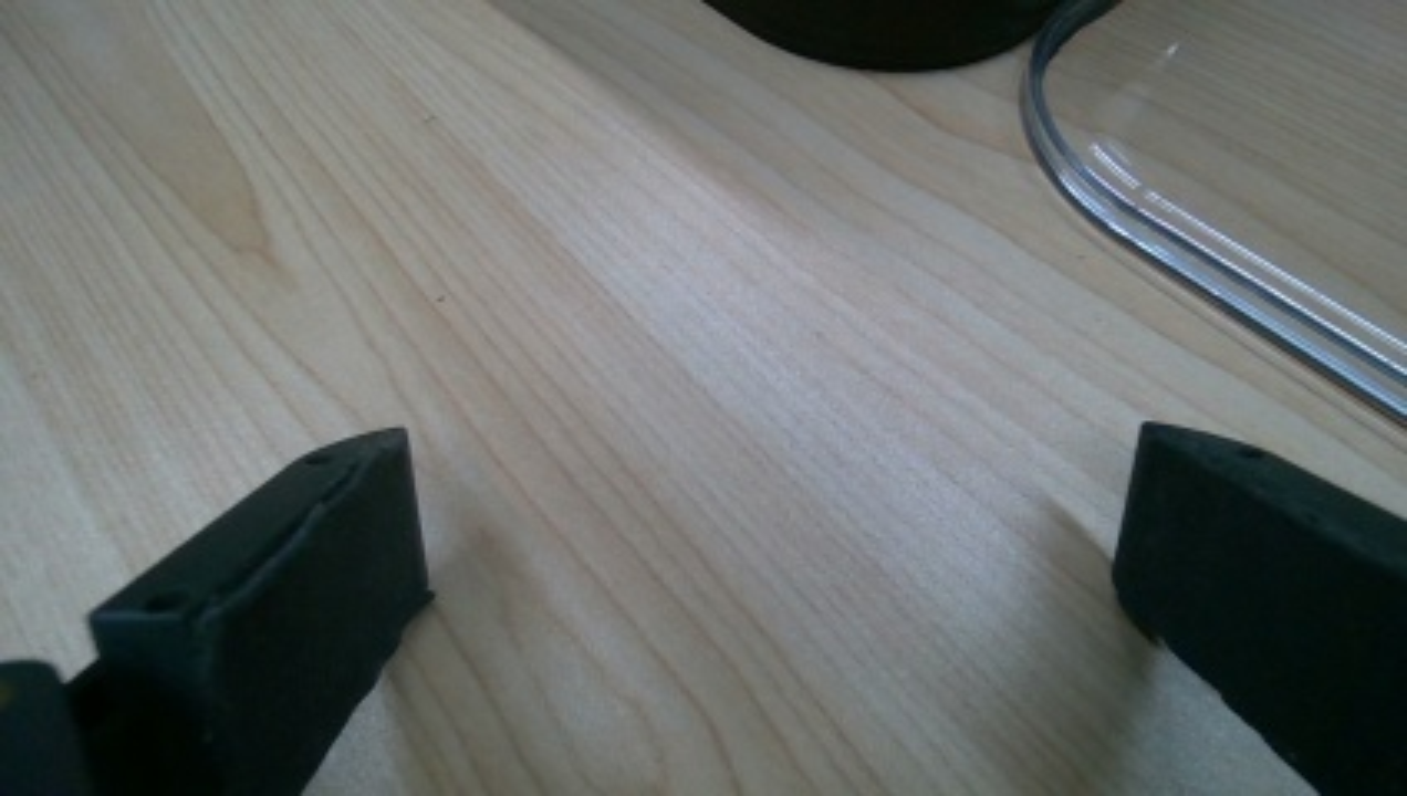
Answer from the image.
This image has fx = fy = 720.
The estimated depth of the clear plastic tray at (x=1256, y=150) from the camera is 13.0 cm.
